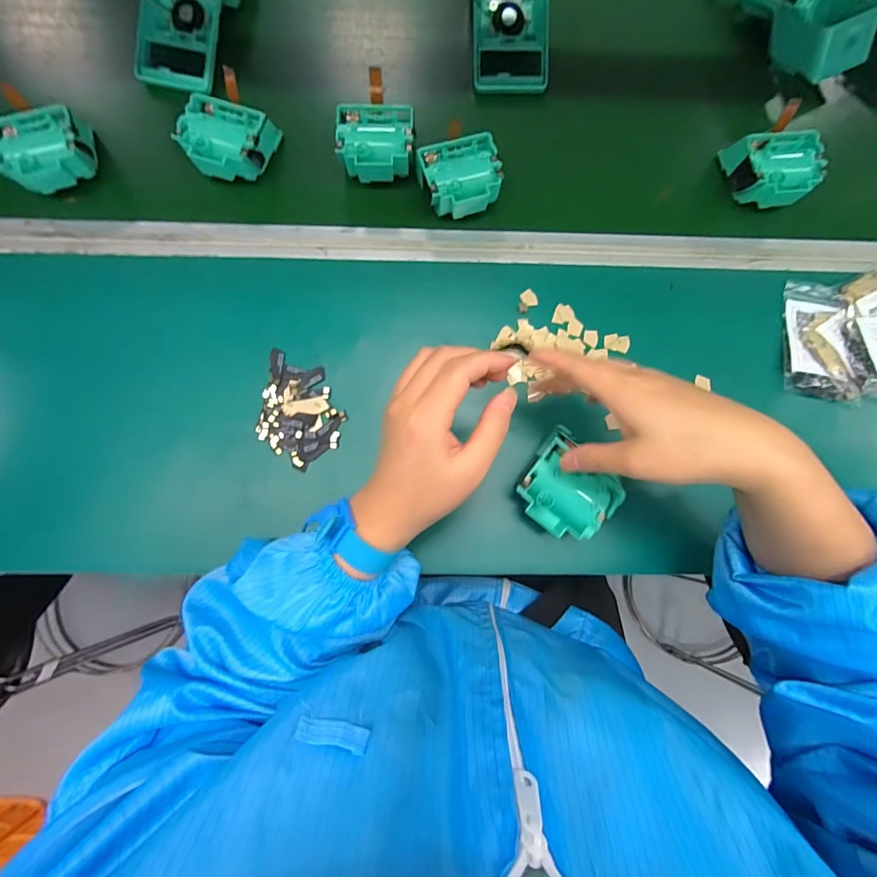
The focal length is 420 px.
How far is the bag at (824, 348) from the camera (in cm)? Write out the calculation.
Opposite edges: (824, 285), (824, 400)
True size ≈ 11.3 cm
Apparent size = 400 - 285 = 115 px
Depth = focal length · true size / apparent size = 420 · 11.3 / 115 = 41.3 cm
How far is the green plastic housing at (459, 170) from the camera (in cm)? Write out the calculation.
Opposite edges: (419, 183), (502, 162)
True size ≈ 8.4 cm
Apparent size = √((502 - 419)² + (183 - 162)²) = 86 px
Depth = focal length · true size / apparent size = 420 · 8.4 / 86 = 41.0 cm
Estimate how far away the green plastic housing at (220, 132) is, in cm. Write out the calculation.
Opposite edges: (175, 122), (273, 155)
True size ≈ 10.4 cm
Apparent size = √((273 - 175)² + (155 - 122)²) = 103 px
Depth = focal length · true size / apparent size = 420 · 10.4 / 103 = 42.4 cm
